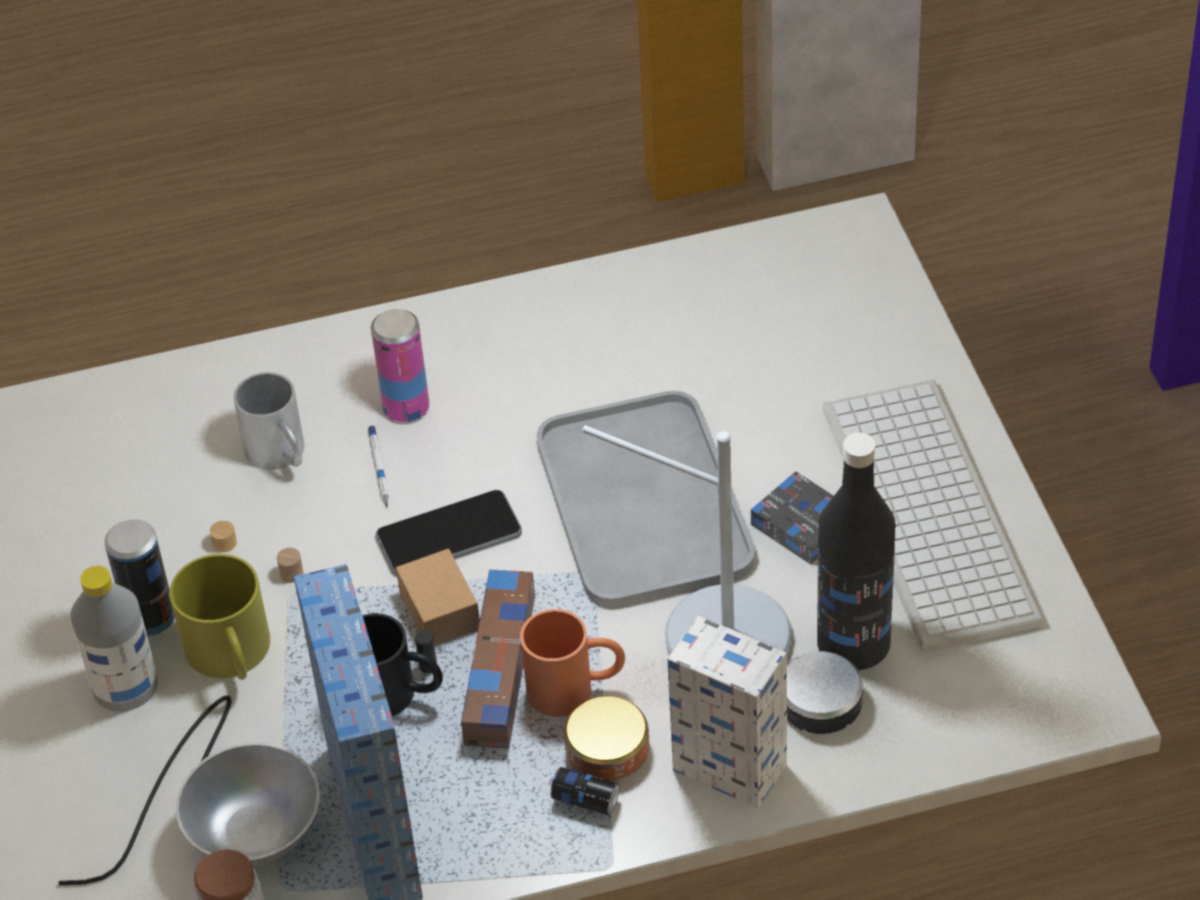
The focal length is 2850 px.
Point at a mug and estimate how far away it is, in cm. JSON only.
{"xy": [269, 421], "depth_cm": 309.0}
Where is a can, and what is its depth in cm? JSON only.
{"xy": [141, 571], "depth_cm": 291.5}
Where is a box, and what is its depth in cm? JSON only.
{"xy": [497, 660], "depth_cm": 289.8}
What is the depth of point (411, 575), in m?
2.977
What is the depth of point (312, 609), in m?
2.653
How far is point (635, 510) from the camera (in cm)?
307.5
